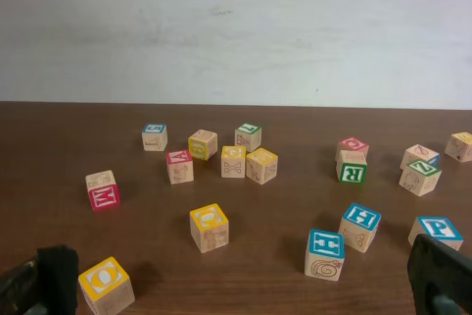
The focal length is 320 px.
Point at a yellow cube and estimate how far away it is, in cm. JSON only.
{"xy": [262, 160], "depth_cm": 39.8}
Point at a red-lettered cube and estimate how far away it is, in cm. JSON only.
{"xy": [103, 192], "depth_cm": 35.5}
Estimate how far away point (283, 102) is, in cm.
62.0
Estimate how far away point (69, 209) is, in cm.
36.3
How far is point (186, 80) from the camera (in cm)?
60.4
